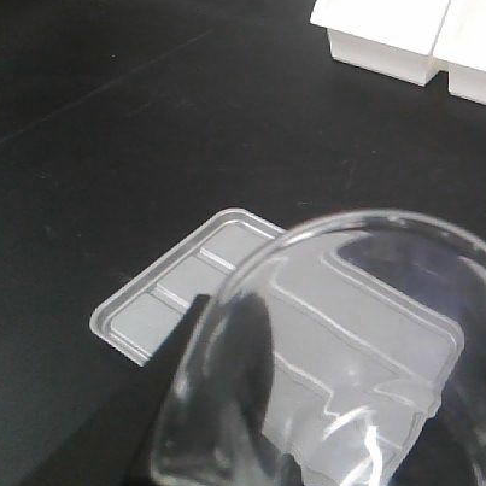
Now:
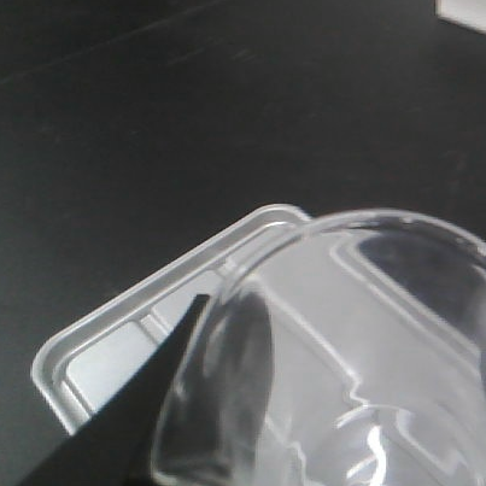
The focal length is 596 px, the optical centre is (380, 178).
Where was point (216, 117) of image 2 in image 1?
[173, 153]
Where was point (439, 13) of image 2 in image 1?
[333, 56]
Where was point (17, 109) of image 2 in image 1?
[16, 163]
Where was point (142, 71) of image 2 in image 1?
[108, 124]
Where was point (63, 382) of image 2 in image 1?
[110, 333]
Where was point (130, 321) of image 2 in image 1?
[145, 293]
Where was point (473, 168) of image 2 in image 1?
[362, 170]
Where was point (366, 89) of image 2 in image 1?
[282, 121]
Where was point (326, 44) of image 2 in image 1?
[248, 88]
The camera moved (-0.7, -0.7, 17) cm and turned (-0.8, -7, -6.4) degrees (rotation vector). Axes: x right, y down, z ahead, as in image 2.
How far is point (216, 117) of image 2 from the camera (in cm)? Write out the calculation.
Same point in image 1: (173, 153)
Lens distortion: small
With the camera's turn undone = (173, 153) rotated by (0.8, 7, 6.4) degrees = (256, 127)
Shift in x = 256 - 216 = 40 px
Pixels from centre = 256 - 380 = -124 px
Depth = (focal length * move right - pixels from centre * move ahead) / shift = (596 * (-0.7) - (-124) * 17) / 40 = (-417.2 - (-2108)) / 40 = 1690.8 / 40 = 42.3 cm
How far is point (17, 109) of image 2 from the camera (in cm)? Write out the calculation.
Same point in image 1: (16, 163)
Lens distortion: small
With the camera's turn undone = (16, 163) rotated by (0.8, 7, 6.4) degrees = (113, 122)
Shift in x = 113 - 17 = 96 px
Pixels from centre = 113 - 380 = -267 px
Depth = (focal length * move right - pixels from centre * move ahead) / shift = (596 * (-0.7) - (-267) * 17) / 96 = (-417.2 - (-4539)) / 96 = 4121.8 / 96 = 42.9 cm
